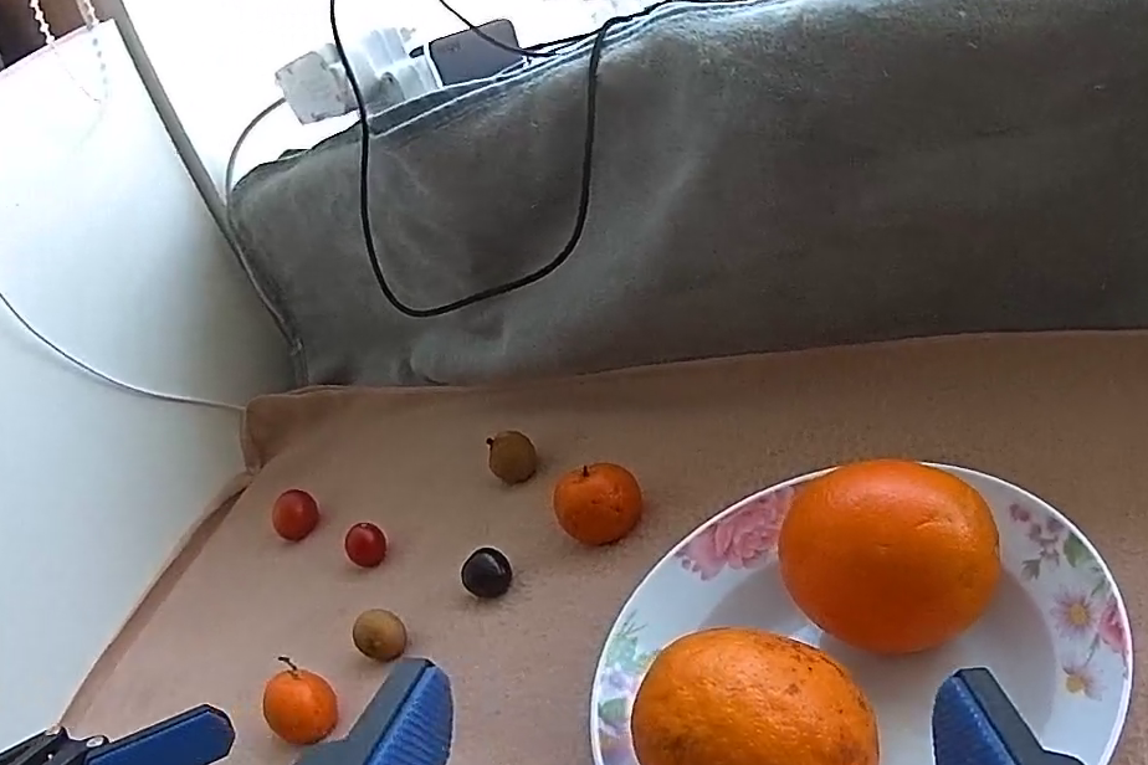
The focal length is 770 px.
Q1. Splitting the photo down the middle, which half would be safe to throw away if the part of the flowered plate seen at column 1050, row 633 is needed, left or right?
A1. left

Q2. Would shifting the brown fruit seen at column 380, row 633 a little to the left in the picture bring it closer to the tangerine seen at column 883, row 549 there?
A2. no

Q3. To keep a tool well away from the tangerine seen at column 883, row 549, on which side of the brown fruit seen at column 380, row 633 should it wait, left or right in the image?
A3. left

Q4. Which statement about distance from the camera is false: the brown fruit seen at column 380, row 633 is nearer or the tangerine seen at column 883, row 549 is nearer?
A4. the brown fruit is nearer

